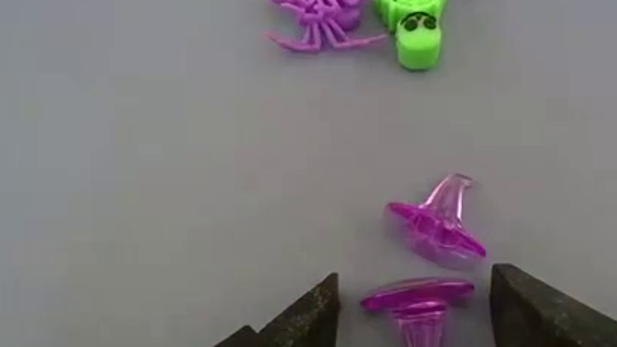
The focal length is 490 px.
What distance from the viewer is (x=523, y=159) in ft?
0.384

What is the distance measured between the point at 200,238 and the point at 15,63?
0.071m

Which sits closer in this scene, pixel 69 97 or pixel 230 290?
pixel 230 290

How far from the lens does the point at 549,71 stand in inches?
4.98

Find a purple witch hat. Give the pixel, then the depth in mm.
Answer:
[422, 322], 102 mm

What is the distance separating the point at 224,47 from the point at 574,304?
105 mm

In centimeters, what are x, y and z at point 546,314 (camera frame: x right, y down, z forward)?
(3.9, 2.3, 7.4)

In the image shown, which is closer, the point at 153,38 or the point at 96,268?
the point at 96,268

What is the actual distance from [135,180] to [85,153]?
0.015 m

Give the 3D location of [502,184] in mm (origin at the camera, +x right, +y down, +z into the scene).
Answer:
(48, 3, 115)

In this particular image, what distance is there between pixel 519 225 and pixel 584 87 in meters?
0.045

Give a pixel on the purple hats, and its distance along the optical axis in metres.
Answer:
(436, 222), 0.110 metres

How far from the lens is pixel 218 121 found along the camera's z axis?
126 mm

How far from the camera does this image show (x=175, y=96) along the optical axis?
0.426 feet

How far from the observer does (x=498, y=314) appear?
9.4 centimetres

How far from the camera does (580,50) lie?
12.8 cm

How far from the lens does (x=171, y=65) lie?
134mm

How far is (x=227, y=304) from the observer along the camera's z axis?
0.355 ft
